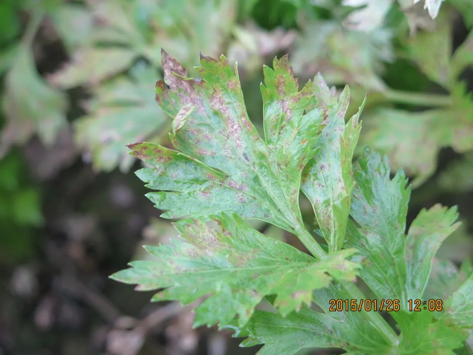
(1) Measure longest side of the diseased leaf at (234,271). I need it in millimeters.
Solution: Approximately 60 millimeters.
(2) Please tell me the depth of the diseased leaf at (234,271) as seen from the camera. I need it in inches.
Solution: 6.7 inches or so.
